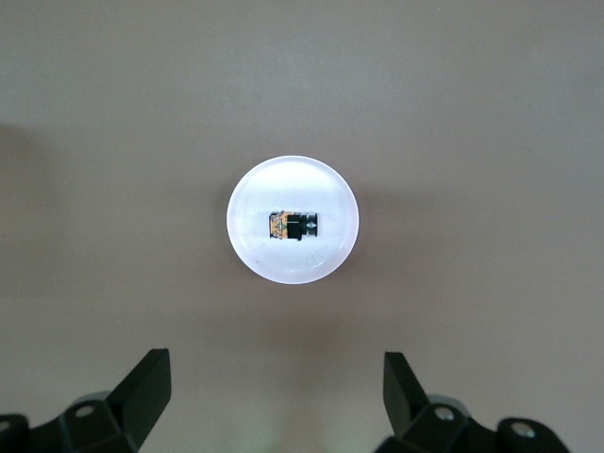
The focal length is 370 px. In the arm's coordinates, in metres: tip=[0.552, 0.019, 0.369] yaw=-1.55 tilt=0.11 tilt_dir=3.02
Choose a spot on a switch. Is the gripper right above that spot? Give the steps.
Switch: pixel (292, 226)
Spot straight below the gripper: (297, 214)
Gap right in the image ≈ -0.007 m
Gap up in the image ≈ -0.016 m
Image right, in the arm's axes = (cos(yaw), sin(yaw)) = (cos(-1.55), sin(-1.55)) = (0.021, -1.000)
Image up, in the arm's axes = (-sin(yaw), cos(yaw)) = (1.000, 0.021)
Move = gap right * image right + gap up * image up = -0.007 * (0.021, -1.000) + (-0.016) * (1.000, 0.021) = (-0.016, 0.007) m
New position = tip + move = (0.552, 0.019) + (-0.016, 0.007) = (0.536, 0.026) m
Length of the move = sqrt((-0.016)^2 + 0.007^2) = 0.017 m
Lined up (within 0.02 m)? 0.017 < 0.02, so yes
